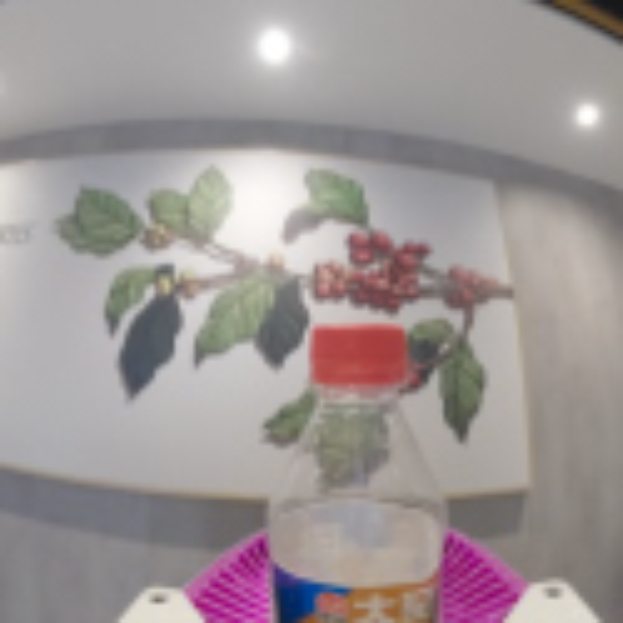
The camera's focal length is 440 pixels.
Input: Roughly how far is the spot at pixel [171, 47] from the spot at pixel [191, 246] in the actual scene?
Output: It comes to 78 centimeters.
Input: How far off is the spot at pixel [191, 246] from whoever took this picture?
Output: About 143 centimeters.
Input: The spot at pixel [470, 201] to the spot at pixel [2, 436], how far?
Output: Estimated: 193 centimeters.
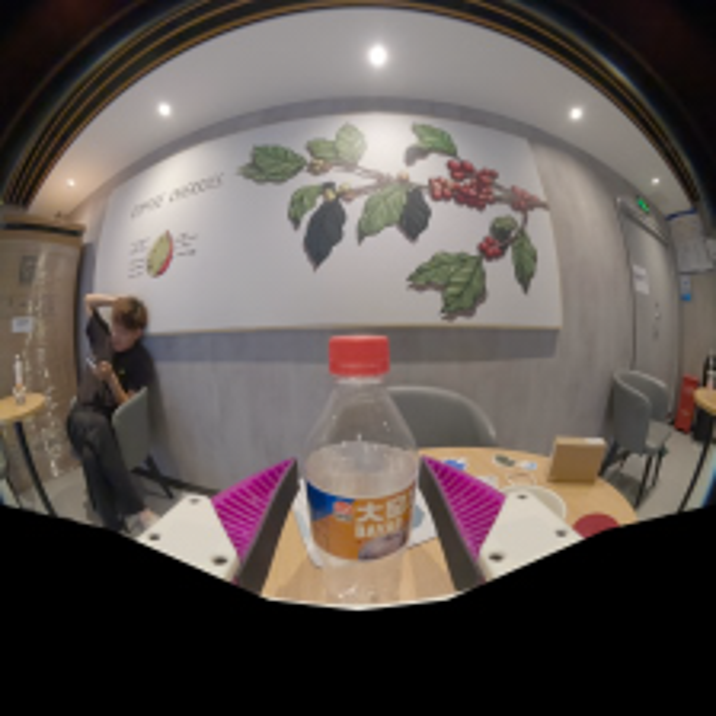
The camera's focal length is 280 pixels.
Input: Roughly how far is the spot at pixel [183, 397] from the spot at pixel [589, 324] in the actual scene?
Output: It comes to 245 centimeters.
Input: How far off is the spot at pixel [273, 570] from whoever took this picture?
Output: About 23 centimeters.
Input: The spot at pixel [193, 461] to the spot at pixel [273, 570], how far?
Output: Estimated: 157 centimeters.
